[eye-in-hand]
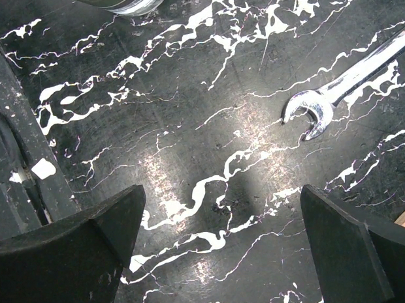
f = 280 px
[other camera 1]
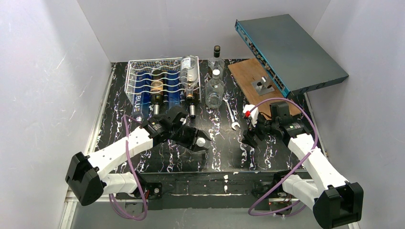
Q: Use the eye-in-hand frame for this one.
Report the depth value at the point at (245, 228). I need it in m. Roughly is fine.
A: 0.26m
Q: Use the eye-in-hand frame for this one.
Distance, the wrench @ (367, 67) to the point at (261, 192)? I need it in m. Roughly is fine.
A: 0.15m
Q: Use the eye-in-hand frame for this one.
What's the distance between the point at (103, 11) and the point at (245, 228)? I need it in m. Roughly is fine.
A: 0.24m
